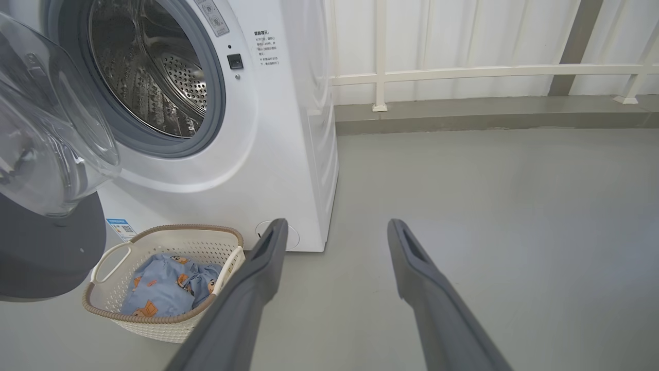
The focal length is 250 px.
[request] How much further from the lens than the spot at pixel (x=228, y=142) is the spot at pixel (x=557, y=67)? Answer in cm.
[reply] 52.5
[request] How much further from the lens than the spot at pixel (x=611, y=160) is the spot at pixel (x=597, y=113)? Answer in cm.
[reply] 16.5
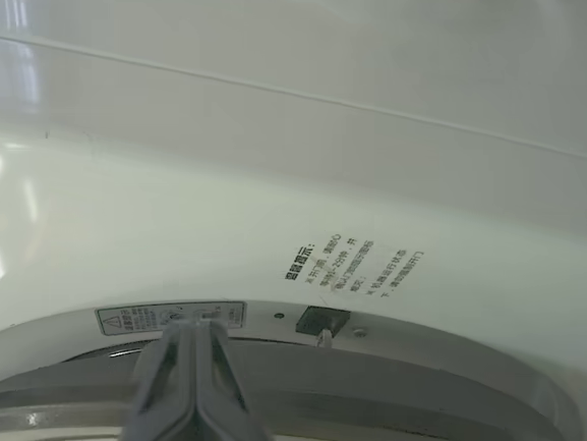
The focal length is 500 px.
[request] How much further from the lens than the spot at pixel (x=40, y=66) is the spot at pixel (x=468, y=142)? Answer in cm.
[reply] 3.8
